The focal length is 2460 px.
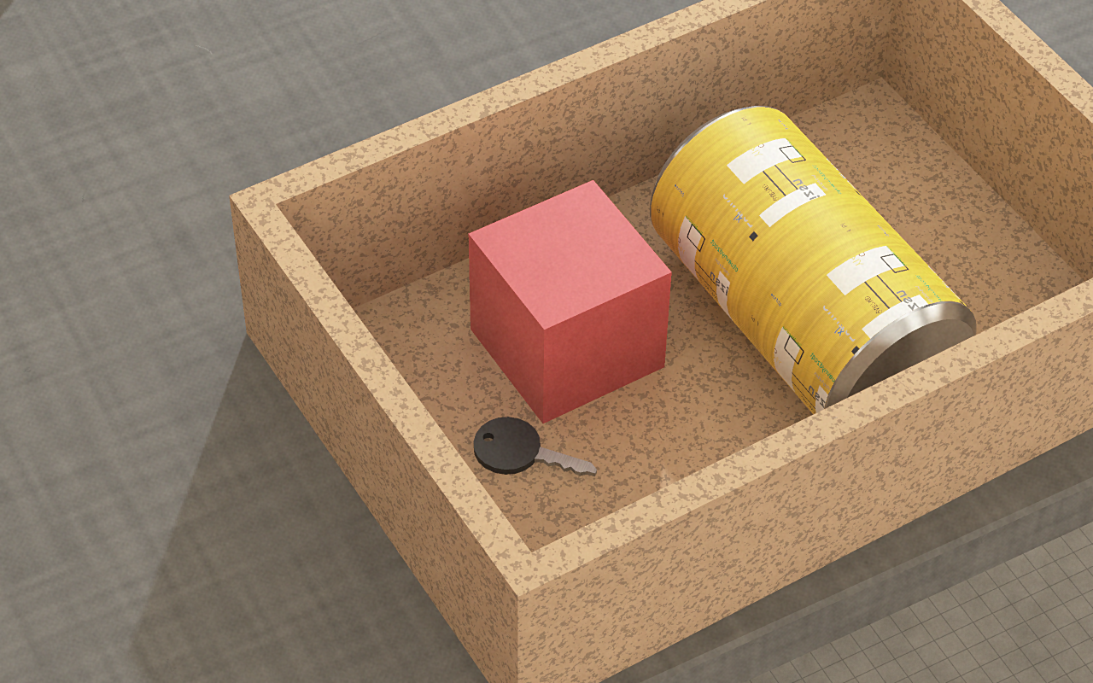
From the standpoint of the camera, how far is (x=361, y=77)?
1019mm

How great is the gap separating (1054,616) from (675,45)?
1085mm

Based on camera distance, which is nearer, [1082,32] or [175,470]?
[175,470]

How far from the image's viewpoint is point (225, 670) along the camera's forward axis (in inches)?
32.73

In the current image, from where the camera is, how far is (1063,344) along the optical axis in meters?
0.845

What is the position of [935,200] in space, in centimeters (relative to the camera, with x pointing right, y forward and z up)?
(15.4, 97.3, 5.6)

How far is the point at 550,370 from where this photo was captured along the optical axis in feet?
2.876

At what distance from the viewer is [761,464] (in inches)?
31.34

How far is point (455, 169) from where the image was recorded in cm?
91.0

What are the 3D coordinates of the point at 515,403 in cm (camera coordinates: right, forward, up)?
(-1.1, 90.4, -2.3)

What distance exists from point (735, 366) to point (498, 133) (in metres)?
0.124

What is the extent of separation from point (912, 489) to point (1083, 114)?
158mm

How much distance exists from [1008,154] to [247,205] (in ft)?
0.986

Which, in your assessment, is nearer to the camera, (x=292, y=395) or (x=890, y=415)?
(x=890, y=415)

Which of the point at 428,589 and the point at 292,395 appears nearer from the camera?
the point at 428,589

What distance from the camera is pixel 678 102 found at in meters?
0.955

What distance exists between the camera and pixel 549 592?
2.528ft
